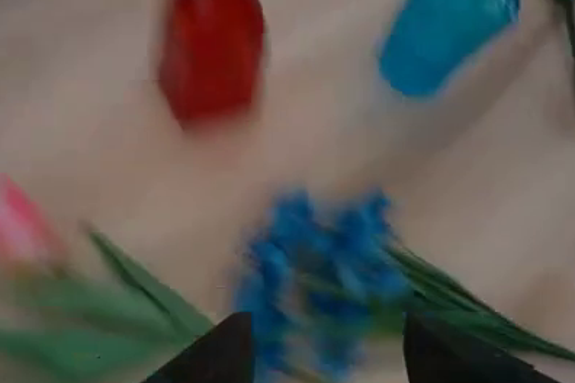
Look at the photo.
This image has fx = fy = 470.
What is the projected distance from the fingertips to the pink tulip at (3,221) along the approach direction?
12.5 cm
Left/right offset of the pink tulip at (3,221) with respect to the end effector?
Left: 15.1 cm
